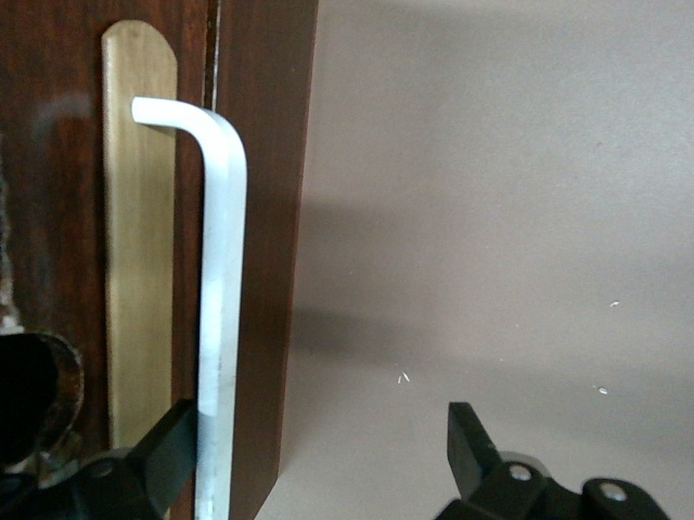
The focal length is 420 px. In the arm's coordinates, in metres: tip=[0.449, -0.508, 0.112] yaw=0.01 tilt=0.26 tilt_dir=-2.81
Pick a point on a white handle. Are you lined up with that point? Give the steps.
White handle: at (218, 140)
Going straight down, the gripper lands at: (378, 328)
Gap right in the picture ≈ -0.016 m
Gap up in the picture ≈ 0.104 m
Picture right, in the arm's axes = (cos(yaw), sin(yaw)) = (cos(0.01), sin(0.01)) = (1.000, 0.010)
Picture up, in the arm's axes = (-sin(yaw), cos(yaw)) = (-0.010, 1.000)
Move = gap right × picture right + gap up × picture up = -0.016 × (1.000, 0.010) + 0.104 × (-0.010, 1.000) = (-0.017, 0.104) m
Target = tip + move = (0.449, -0.508) + (-0.017, 0.104) = (0.432, -0.404) m
Length of the move = √((-0.017)² + 0.104²) = 0.105 m
Lined up (within 0.02 m)? 0.105 ≥ 0.02, so no
